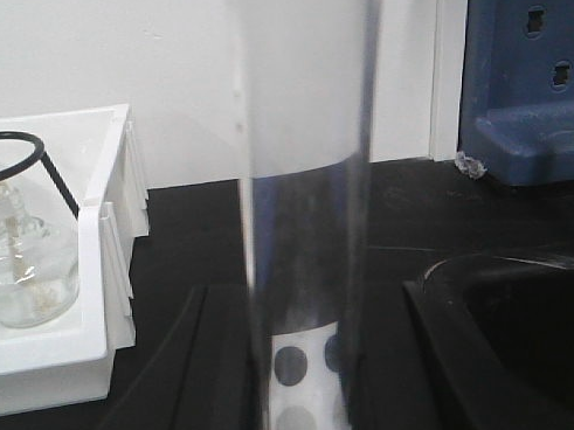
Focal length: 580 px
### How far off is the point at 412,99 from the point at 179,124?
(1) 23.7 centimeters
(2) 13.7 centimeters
1

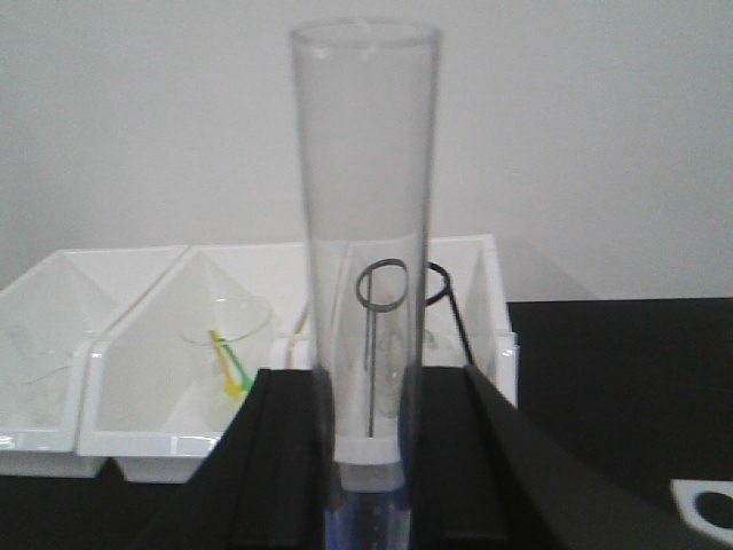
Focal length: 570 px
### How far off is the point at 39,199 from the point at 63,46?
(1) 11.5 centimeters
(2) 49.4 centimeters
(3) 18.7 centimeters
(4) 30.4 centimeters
3

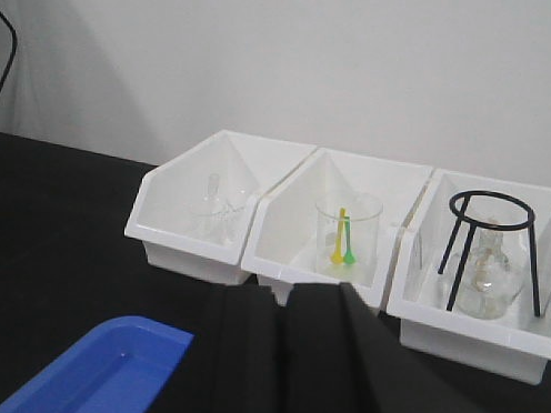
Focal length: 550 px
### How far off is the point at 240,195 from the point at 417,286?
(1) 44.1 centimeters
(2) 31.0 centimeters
2

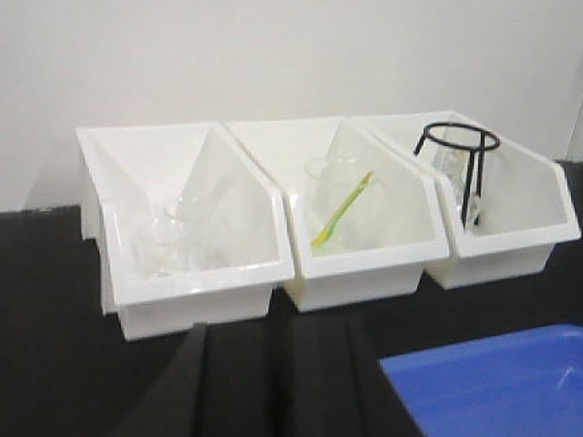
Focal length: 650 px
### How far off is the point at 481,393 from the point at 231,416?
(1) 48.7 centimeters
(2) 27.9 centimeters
1

